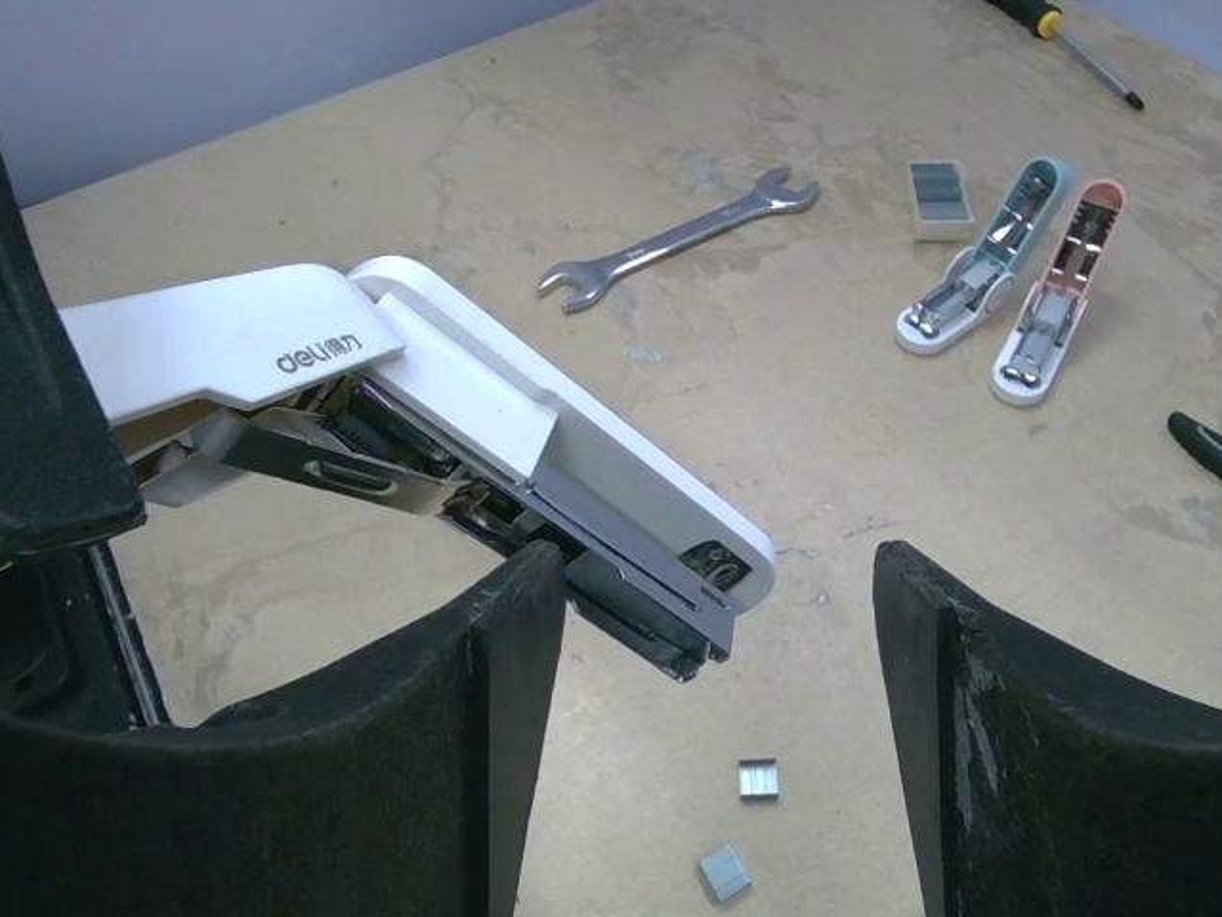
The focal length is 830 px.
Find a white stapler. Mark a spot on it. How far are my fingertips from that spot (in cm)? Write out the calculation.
Where the fingertips would meet: at (718, 556), depth ≈ 15.0 cm
White stapler: at (394, 405), depth ≈ 12.9 cm
Forward = object depth - fingertip depth = 12.9 - 15.0 = -2.1 cm
Right of the fingertips ≈ -5.1 cm
Down from the fingertips ≈ -2.6 cm
Distance = sqrt(forward^2 + right^2 + down^2) = sqrt((-2.1)^2 + (-5.1)^2 + (-2.6)^2) = 6.1 cm
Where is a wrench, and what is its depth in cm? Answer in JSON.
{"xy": [770, 199], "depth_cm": 47.6}
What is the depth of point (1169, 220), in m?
0.469
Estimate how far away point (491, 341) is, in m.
0.145
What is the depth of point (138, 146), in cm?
54.1
